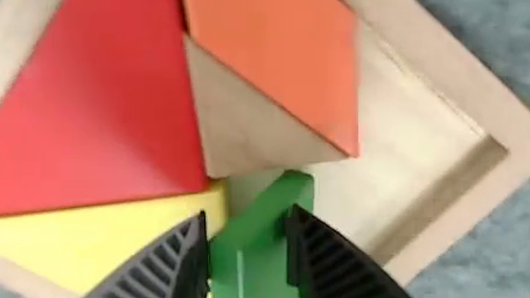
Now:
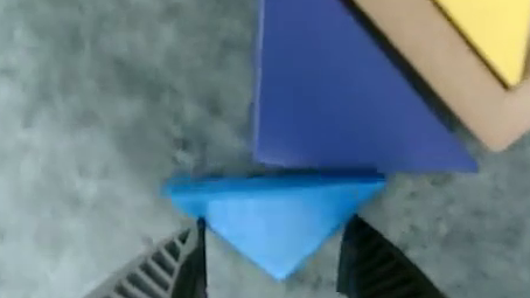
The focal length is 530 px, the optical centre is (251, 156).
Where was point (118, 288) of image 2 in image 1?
on the gripper
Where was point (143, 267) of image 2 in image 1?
on the gripper
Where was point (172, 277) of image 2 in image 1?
on the gripper
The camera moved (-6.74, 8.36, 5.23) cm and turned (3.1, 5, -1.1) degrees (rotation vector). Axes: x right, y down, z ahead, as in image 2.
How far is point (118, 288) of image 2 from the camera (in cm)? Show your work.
In image 1: it moves with the camera, so can't triangulate
Estimated depth ~ 9.9 cm
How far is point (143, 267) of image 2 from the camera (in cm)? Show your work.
In image 1: it moves with the camera, so can't triangulate
Estimated depth ~ 10.6 cm
